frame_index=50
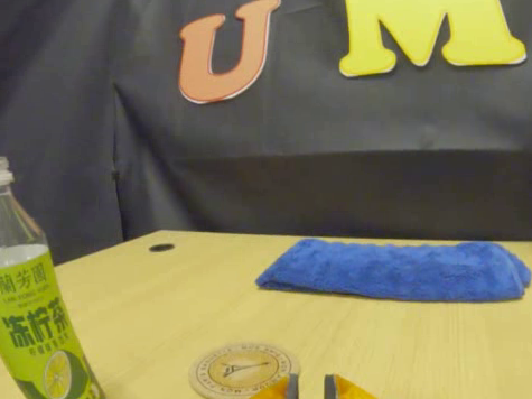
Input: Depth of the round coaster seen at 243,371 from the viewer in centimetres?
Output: 25.6 cm.
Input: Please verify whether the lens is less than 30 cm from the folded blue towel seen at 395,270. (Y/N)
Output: N.
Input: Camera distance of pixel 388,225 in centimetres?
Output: 63.9 cm.
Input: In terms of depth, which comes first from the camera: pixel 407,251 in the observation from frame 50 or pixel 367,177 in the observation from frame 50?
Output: Pixel 407,251 in the observation from frame 50.
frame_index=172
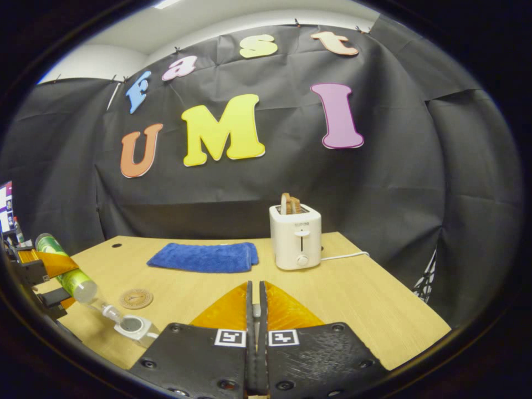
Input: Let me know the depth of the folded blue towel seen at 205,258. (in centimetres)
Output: 49.6 cm.
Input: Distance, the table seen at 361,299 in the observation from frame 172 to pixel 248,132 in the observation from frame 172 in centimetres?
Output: 64.2 cm.
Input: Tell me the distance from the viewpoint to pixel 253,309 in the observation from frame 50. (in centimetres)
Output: 38.9 cm.
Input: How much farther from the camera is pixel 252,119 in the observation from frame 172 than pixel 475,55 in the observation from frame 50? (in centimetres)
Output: 10.3 cm.
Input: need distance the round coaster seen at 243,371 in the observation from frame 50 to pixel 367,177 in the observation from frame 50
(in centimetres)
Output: 47.9 cm.
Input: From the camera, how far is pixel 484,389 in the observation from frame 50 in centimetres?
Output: 18.7 cm.
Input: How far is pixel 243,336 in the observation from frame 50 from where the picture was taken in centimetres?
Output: 32.6 cm.
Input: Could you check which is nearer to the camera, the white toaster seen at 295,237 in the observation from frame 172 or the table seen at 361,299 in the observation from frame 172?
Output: The table.
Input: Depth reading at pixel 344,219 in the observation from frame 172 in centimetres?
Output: 60.8 cm.
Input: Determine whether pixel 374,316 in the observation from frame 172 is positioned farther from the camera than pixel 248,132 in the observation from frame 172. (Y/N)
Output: N.
